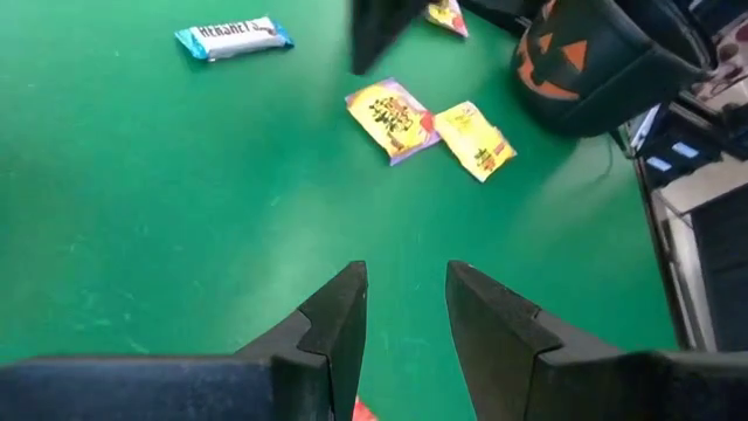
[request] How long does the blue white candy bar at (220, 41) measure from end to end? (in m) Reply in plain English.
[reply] It comes to about 0.089 metres.
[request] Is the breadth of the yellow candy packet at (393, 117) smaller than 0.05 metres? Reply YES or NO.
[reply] NO
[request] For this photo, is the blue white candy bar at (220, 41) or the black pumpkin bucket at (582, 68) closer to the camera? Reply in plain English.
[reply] That's the blue white candy bar.
